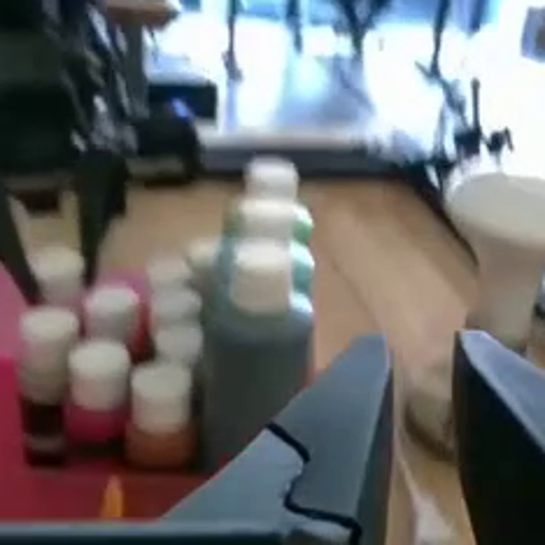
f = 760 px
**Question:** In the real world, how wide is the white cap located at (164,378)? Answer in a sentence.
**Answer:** Width-wise, the white cap located at (164,378) comes in at 0.026 m.

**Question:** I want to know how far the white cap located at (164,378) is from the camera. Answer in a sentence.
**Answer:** The white cap located at (164,378) is at a depth of 0.344 m.

